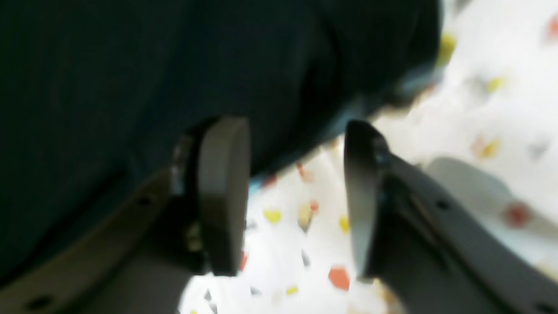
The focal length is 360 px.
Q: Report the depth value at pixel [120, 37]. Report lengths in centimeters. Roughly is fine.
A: Approximately 25 cm.
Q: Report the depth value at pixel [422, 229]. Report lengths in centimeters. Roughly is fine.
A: Approximately 8 cm.
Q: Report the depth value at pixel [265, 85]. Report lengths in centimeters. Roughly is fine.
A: Approximately 18 cm.
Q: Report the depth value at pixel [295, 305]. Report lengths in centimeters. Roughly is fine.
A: Approximately 20 cm.
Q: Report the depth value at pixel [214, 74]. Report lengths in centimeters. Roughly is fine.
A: Approximately 20 cm.
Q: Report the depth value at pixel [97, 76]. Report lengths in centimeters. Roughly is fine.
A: Approximately 27 cm.
